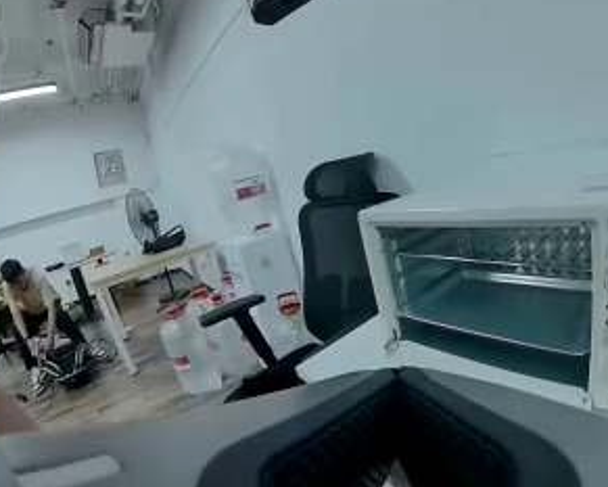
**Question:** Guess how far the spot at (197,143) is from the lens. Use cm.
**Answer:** 285.4 cm or so.

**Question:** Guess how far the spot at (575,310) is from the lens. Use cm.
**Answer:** 34.3 cm or so.

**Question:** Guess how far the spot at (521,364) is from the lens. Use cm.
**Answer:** 34.3 cm or so.

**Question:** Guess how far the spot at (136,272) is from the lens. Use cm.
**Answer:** 243.1 cm or so.

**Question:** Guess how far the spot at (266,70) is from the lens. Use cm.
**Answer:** 155.0 cm or so.

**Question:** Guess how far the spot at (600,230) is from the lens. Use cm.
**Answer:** 20.0 cm or so.

